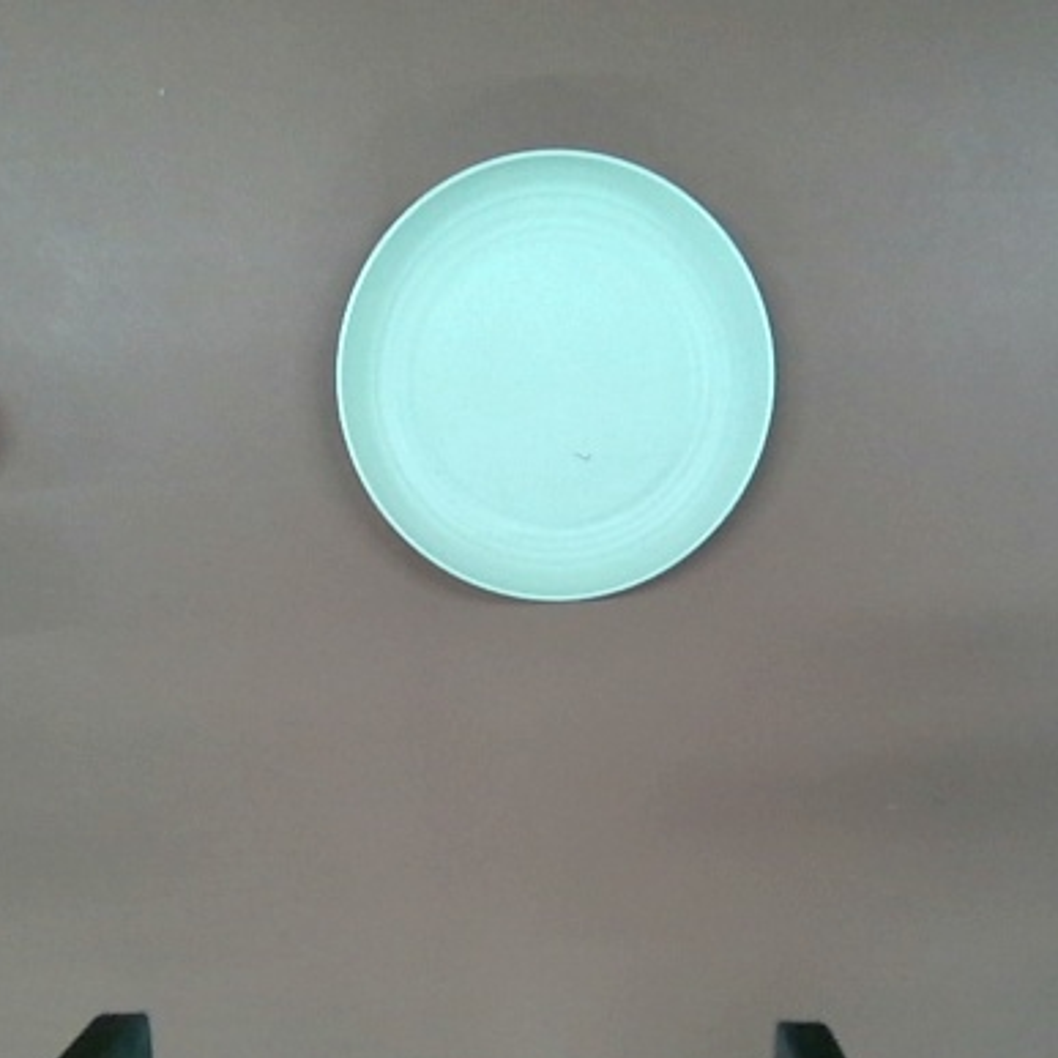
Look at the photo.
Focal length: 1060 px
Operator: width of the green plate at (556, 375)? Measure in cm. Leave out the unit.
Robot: 23
